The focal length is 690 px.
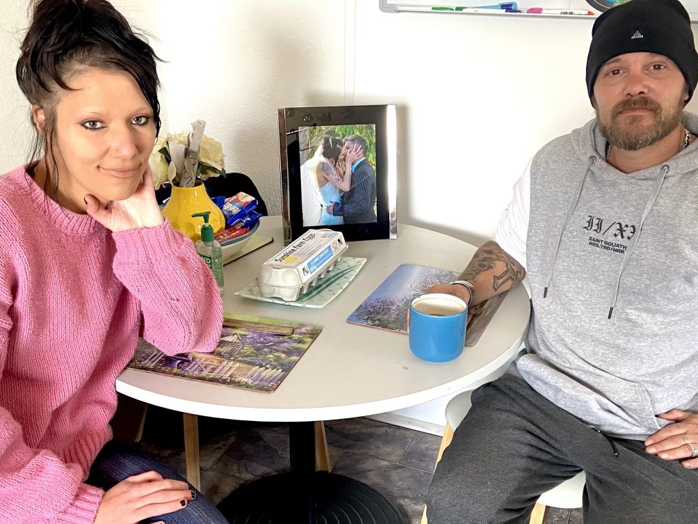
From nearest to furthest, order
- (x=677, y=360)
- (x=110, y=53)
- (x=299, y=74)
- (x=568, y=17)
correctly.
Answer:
1. (x=110, y=53)
2. (x=677, y=360)
3. (x=568, y=17)
4. (x=299, y=74)

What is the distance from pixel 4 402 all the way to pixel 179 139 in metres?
0.77

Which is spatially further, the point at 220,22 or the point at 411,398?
the point at 220,22

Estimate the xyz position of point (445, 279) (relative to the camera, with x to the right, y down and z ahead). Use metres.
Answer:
(0.22, 0.04, 1.53)

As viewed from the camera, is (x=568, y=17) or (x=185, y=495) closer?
(x=185, y=495)

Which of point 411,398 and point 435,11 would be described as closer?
point 411,398

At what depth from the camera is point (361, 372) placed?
1.18 m

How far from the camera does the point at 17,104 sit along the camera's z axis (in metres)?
1.73

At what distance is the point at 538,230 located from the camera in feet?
4.89

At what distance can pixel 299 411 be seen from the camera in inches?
41.9

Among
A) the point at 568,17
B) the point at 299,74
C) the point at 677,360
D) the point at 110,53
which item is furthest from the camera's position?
the point at 299,74

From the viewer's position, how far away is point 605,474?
1.29m

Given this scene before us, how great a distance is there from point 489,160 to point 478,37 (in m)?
0.32

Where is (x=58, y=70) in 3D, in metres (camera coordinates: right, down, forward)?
(-0.43, -0.28, 1.02)

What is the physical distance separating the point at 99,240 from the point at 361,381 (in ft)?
1.62

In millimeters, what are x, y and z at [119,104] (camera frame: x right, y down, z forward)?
(-347, -239, 1040)

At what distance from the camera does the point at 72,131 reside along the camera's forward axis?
103cm

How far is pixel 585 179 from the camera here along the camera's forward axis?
142 cm

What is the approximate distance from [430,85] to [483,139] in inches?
8.1

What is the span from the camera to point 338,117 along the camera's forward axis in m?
1.73

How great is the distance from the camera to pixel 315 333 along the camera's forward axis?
1.30m

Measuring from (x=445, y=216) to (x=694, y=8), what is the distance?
2.64 ft

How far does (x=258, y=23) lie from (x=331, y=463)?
1.33 meters
